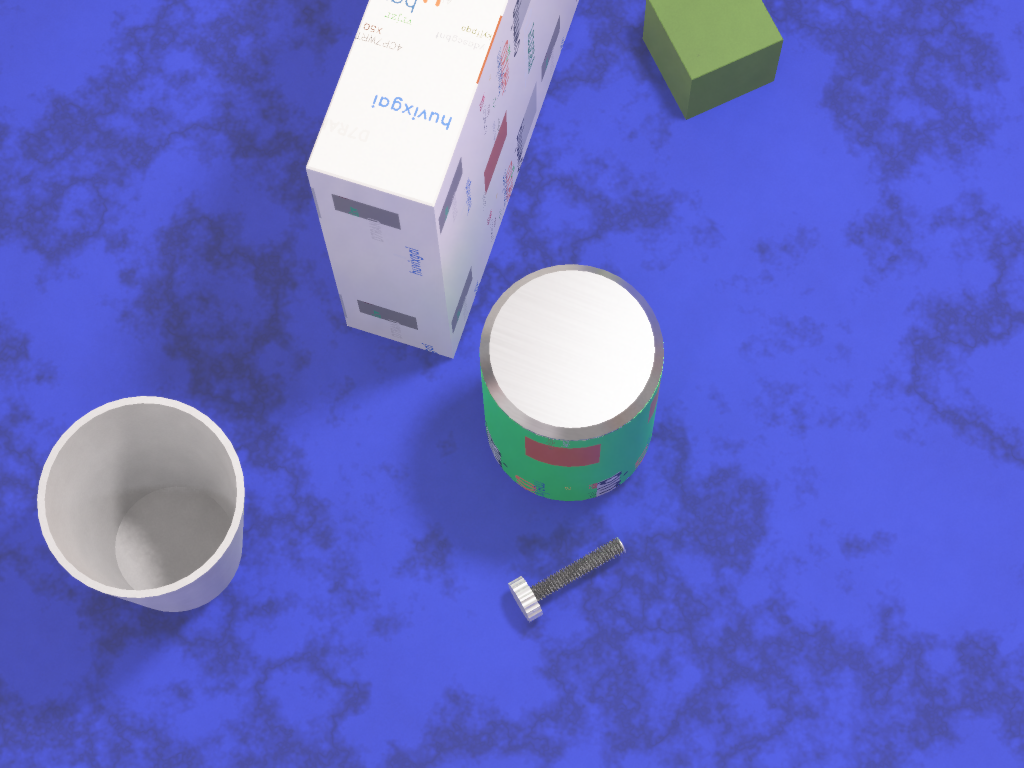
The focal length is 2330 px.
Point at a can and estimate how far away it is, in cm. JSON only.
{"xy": [570, 381], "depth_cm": 92.7}
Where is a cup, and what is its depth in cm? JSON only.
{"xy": [145, 503], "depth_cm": 102.4}
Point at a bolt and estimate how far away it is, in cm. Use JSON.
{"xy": [561, 578], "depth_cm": 100.4}
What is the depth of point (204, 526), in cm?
102.1
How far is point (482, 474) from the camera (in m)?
1.030
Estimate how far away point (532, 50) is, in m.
0.993
